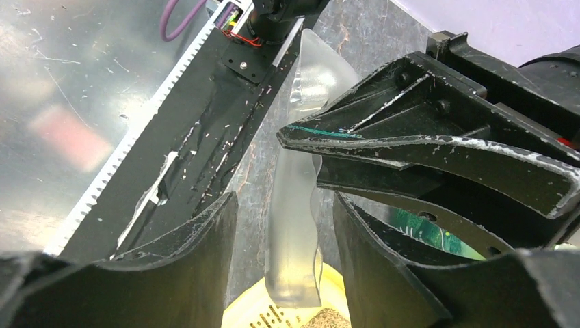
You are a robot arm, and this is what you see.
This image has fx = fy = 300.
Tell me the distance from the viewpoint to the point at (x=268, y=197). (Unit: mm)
439 mm
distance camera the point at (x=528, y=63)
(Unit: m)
0.149 m
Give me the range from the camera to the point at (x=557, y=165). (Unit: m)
0.094 m
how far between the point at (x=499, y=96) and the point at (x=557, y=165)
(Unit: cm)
4.8 cm
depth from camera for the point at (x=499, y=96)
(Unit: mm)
130 mm
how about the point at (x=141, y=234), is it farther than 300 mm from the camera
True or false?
True
